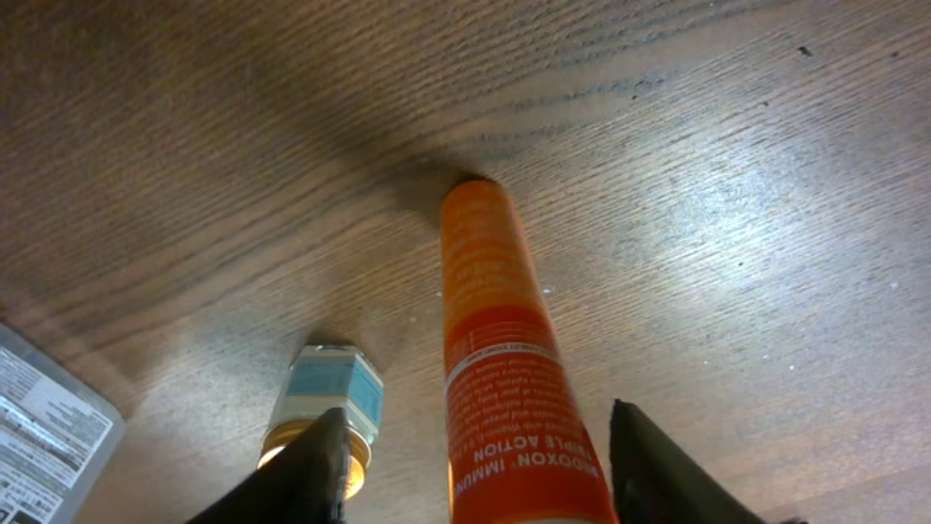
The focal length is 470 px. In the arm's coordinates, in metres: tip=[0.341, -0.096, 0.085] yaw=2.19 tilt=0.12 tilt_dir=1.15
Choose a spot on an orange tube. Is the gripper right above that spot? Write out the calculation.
Orange tube: pixel (525, 470)
Where the gripper would land: (446, 223)
Offset right in the image: about 0.008 m
Offset up in the image: about 0.015 m (measured parallel to the ground, though from here the point appears below the landing spot)
Image right, in the arm's axes = (cos(yaw), sin(yaw)) = (cos(2.19), sin(2.19)) = (-0.580, 0.814)
Image up, in the arm's axes = (-sin(yaw), cos(yaw)) = (-0.814, -0.580)
Move = offset right * image right + offset up * image up = 0.008 * (-0.580, 0.814) + 0.015 * (-0.814, -0.580) = (-0.017, -0.002) m
Target = tip + move = (0.341, -0.096) + (-0.017, -0.002) = (0.324, -0.098) m
Distance to move = sqrt((-0.017)^2 + (-0.002)^2) = 0.017 m
Lined up (within 0.02 m)? 0.017 < 0.02, so yes
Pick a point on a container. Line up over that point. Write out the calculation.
Container: pixel (330, 380)
Where the gripper would land: (446, 223)
Offset right in the image: about -0.047 m
Offset up in the image: about -0.056 m
Image right, in the arm's axes = (cos(yaw), sin(yaw)) = (cos(2.19), sin(2.19)) = (-0.580, 0.814)
Image up, in the arm's axes = (-sin(yaw), cos(yaw)) = (-0.814, -0.580)
Move = offset right * image right + offset up * image up = -0.047 * (-0.580, 0.814) + (-0.056) * (-0.814, -0.580) = (0.073, -0.006) m
Target = tip + move = (0.341, -0.096) + (0.073, -0.006) = (0.414, -0.102) m
Distance to move = sqrt(0.073^2 + (-0.006)^2) = 0.073 m
Already lined up (within 0.02 m)? 0.073 >= 0.02, so no
